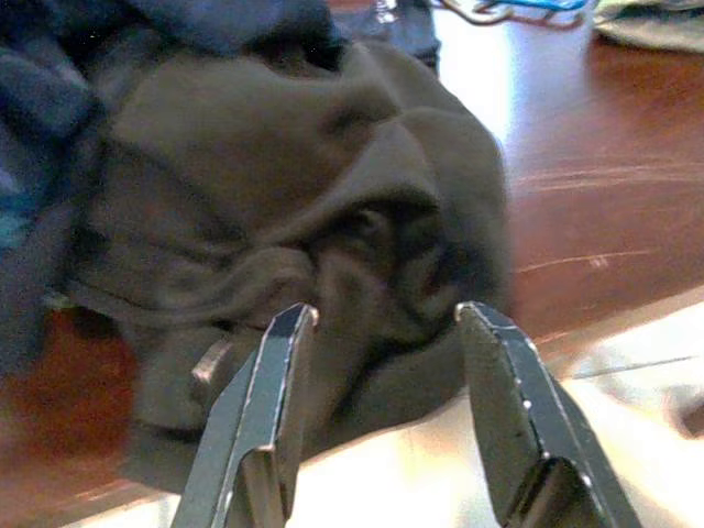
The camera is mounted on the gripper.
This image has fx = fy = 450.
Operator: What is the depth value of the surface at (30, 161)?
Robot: Around 6.5 inches
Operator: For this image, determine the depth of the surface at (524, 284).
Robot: Around 9.5 inches
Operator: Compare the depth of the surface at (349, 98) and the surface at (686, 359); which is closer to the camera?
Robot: The surface at (349, 98)
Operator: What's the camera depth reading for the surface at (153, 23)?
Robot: Around 7.5 inches
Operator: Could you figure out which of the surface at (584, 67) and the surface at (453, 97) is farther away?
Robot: The surface at (584, 67)
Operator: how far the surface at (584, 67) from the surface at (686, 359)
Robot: Around 29.6 inches
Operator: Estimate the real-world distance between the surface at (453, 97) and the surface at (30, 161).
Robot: Around 8.6 inches
